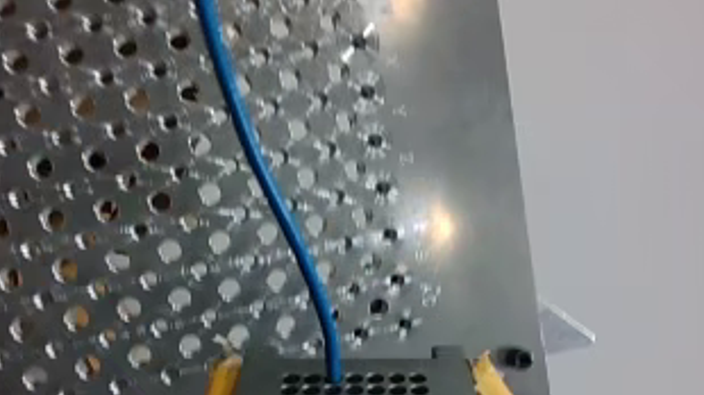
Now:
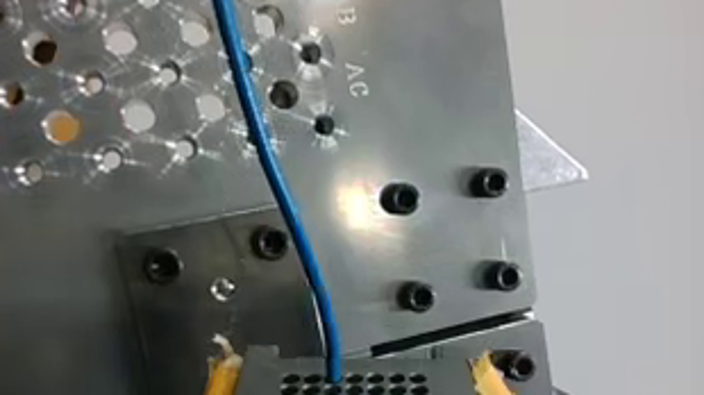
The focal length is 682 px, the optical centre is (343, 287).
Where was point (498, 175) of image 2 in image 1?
[526, 353]
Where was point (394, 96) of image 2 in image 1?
[452, 303]
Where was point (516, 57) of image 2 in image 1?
[542, 253]
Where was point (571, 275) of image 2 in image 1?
out of view
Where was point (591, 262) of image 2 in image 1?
[600, 394]
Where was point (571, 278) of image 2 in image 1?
out of view
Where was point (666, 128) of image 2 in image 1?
[659, 294]
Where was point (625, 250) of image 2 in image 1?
[627, 385]
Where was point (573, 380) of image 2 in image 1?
out of view
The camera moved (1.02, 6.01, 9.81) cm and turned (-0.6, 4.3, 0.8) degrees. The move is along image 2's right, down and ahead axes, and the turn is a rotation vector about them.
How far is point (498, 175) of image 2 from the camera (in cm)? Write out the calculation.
Same point in image 1: (526, 353)
Lens distortion: small
Corrected for the turn = (526, 353) rotated by (0.6, -4.3, -0.8) degrees = (473, 343)
Disparity in y = 343 - 175 = 168 px
Pixels from centre = 343 - 287 = 56 px
Depth = (focal length * move down - pixels from centre * move ahead) / disparity = (682 * 6.01 - 56 * 9.81) / 168 = (4098.82 - 549.36) / 168 = 3549.46 / 168 = 21.1 cm
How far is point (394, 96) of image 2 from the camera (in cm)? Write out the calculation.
Same point in image 1: (452, 303)
Lens distortion: small
Corrected for the turn = (452, 303) rotated by (0.6, -4.3, -0.8) degrees = (400, 295)
Disparity in y = 295 - 96 = 199 px
Pixels from centre = 295 - 287 = 8 px
Depth = (focal length * move down - pixels from centre * move ahead) / disparity = (682 * 6.01 - 8 * 9.81) / 199 = (4098.82 - 78.48) / 199 = 4020.34 / 199 = 20.2 cm
